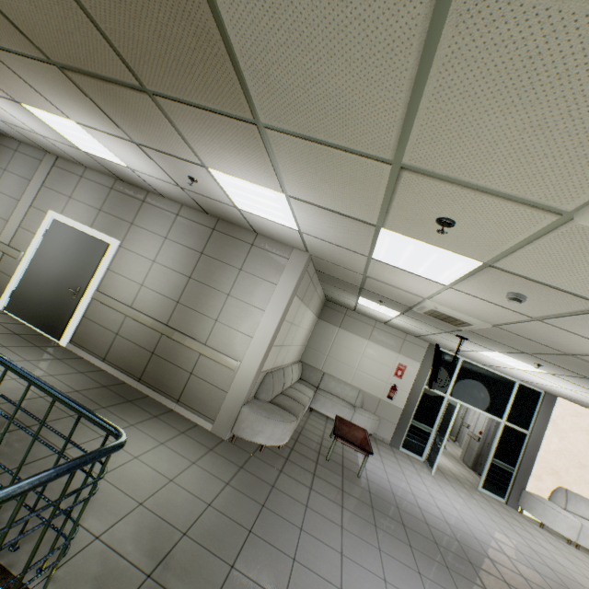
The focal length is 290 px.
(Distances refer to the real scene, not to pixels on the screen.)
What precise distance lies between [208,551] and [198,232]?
14.9 ft

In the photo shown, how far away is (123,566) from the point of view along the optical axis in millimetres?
2145

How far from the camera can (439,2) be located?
1002 millimetres

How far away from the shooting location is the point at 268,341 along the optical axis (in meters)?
4.82

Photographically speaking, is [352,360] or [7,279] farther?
[352,360]

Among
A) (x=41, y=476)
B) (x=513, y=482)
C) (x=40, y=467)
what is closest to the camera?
(x=41, y=476)

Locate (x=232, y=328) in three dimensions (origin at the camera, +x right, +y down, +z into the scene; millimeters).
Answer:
(-1054, 570, 4996)

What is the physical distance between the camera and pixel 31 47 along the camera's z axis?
242cm

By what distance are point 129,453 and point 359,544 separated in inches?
116

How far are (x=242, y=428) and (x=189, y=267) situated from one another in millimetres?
2904

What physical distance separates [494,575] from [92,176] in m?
9.73

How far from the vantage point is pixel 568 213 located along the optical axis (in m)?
1.66

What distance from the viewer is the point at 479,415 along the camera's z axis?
11.3 meters

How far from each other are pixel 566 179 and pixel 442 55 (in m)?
0.89

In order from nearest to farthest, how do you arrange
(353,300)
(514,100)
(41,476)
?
1. (514,100)
2. (41,476)
3. (353,300)

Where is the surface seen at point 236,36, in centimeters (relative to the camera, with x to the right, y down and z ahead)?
(-29, -128, 146)

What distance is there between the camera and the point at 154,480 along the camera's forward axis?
311 centimetres

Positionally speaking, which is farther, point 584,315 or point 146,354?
point 146,354

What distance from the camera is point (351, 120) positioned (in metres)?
1.67

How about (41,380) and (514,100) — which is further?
(41,380)

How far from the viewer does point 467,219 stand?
6.88 feet

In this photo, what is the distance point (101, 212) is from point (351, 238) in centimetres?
519

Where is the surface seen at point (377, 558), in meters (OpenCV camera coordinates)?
(0.98, 3.12, 3.48)
